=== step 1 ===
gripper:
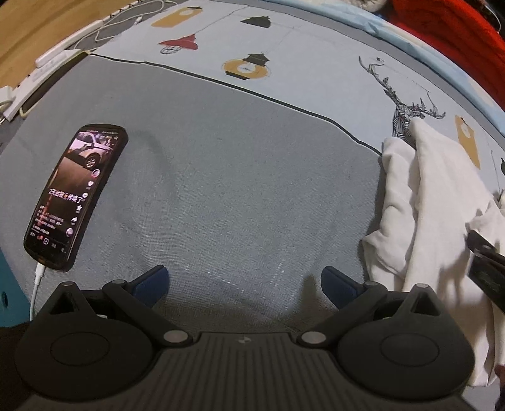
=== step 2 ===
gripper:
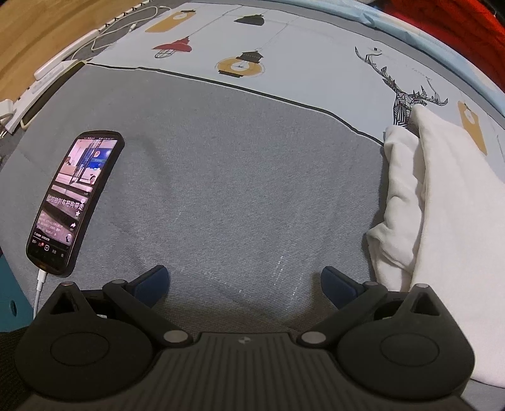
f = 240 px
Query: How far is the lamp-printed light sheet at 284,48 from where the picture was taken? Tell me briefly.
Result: It's 30.0 centimetres away.
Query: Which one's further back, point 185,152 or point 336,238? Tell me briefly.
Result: My answer is point 185,152.
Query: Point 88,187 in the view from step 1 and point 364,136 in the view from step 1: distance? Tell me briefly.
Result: roughly 30.5 centimetres
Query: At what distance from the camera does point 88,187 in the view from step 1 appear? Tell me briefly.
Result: About 19.5 centimetres from the camera.
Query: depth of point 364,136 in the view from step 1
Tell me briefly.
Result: It's 24.3 centimetres away.
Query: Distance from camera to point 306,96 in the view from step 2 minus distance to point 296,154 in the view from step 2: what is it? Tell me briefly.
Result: 3.5 centimetres farther.
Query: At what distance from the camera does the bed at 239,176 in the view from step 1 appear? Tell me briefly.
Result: The bed at 239,176 in the view from step 1 sits about 21.2 centimetres away.
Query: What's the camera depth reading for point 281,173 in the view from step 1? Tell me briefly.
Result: Its depth is about 21.5 centimetres.
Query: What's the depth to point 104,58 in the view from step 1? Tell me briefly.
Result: 29.8 centimetres, roughly.
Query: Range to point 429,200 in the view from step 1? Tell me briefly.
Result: 17.3 centimetres or so.
